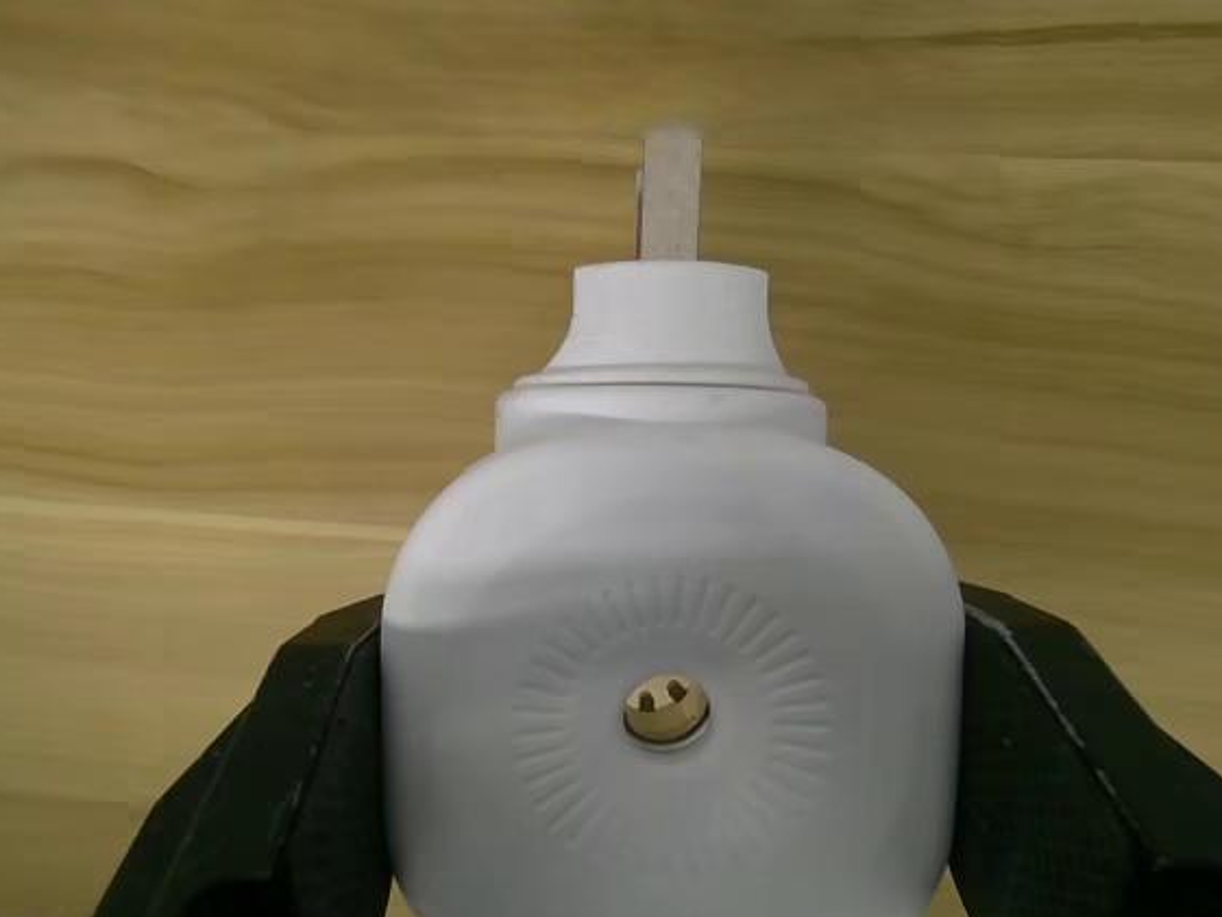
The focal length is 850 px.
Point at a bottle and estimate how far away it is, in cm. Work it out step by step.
Position in the image: (676, 626)
Endpoints: (382, 633), (961, 633)
Apparent span = 961 - 382 = 579 px
Physical span ≈ 5.6 cm
Distance = focal length * physical span / apparent span = 850 * 5.6 / 579 = 8.2 cm
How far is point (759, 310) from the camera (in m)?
0.087
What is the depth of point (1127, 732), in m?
0.064
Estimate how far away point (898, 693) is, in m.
0.079
